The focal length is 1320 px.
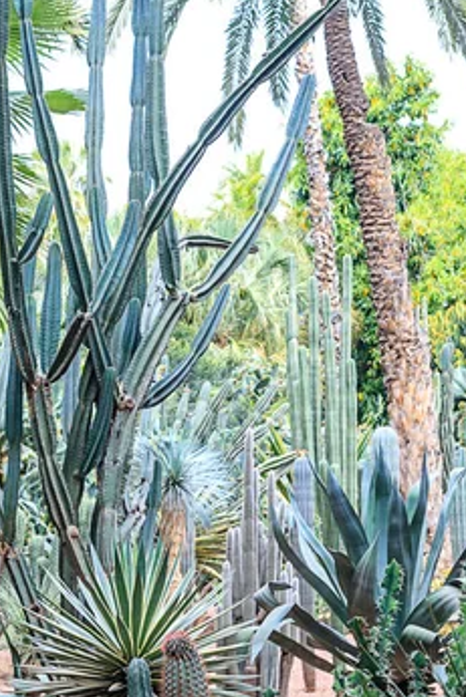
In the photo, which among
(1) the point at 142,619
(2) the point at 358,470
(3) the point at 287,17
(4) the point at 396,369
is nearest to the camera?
(1) the point at 142,619

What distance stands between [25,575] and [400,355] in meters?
7.24

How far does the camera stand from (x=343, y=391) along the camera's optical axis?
9102mm

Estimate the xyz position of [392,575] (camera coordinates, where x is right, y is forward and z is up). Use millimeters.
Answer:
(581, 4896, -826)

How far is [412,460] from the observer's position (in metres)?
12.4

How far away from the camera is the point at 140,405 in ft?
19.4

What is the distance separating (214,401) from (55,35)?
461 centimetres

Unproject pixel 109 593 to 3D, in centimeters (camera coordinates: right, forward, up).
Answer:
(-47, 509, -93)

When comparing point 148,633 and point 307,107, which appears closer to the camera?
point 148,633

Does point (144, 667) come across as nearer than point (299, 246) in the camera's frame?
Yes

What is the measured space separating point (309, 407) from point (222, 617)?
9.87 ft

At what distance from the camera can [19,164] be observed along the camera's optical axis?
9.47 metres

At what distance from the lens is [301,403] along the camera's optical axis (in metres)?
9.42

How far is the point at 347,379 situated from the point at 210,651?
4.07m

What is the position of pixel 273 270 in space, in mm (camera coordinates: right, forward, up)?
(788, 25857, 1518)

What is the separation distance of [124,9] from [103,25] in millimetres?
9153

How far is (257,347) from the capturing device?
25.0 meters

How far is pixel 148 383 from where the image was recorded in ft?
19.3

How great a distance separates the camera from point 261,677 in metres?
6.27

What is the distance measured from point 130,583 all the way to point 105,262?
5.00 ft

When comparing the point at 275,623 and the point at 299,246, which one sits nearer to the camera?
the point at 275,623

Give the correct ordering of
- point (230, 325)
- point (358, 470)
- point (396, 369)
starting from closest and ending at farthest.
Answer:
point (358, 470) < point (396, 369) < point (230, 325)

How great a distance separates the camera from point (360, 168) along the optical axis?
43.2 ft
